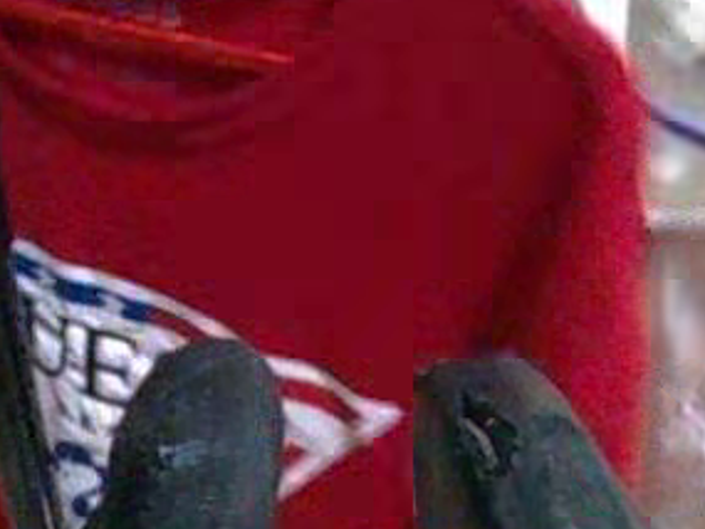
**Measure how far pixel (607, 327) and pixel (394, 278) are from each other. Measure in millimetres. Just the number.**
70

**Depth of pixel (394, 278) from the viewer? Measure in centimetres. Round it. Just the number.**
33

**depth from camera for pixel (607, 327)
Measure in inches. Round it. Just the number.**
11

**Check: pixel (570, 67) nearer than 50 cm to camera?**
yes

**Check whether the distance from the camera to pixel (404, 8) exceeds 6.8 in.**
yes

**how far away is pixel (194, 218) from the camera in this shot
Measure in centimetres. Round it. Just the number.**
35

